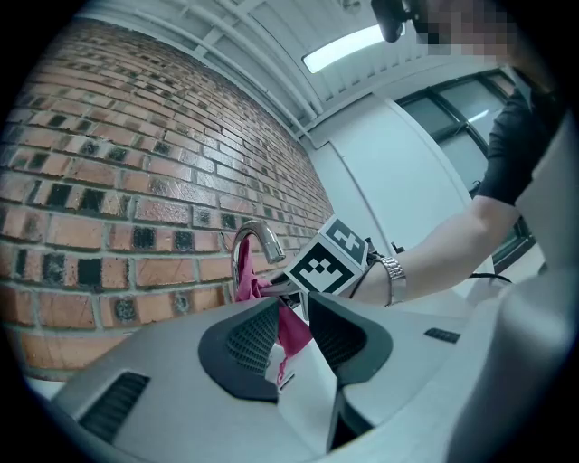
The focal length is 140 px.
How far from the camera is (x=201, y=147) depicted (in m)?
0.350

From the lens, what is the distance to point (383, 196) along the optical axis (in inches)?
49.49

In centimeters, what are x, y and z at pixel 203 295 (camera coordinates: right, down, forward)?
(-17.7, 13.1, 23.1)

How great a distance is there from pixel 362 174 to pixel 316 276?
5.355ft

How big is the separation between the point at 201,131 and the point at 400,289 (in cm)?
65.9

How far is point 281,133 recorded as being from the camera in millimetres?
1167

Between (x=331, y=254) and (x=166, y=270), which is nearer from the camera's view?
(x=331, y=254)

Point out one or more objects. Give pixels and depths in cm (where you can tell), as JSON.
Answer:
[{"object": "faucet", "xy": [270, 242], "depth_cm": 16.0}, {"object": "cloth", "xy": [291, 328]}]

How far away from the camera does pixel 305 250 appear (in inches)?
5.57

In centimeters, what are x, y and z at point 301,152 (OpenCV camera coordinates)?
(12.9, -94.5, 151.7)

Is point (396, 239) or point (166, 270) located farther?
point (396, 239)

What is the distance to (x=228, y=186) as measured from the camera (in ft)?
1.308

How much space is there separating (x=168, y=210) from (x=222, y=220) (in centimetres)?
13.4

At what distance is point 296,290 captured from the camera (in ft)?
0.547

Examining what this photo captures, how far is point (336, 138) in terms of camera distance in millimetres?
1584

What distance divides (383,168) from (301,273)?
1665mm

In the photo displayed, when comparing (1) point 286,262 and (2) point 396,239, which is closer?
(1) point 286,262

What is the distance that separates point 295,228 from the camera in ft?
2.125
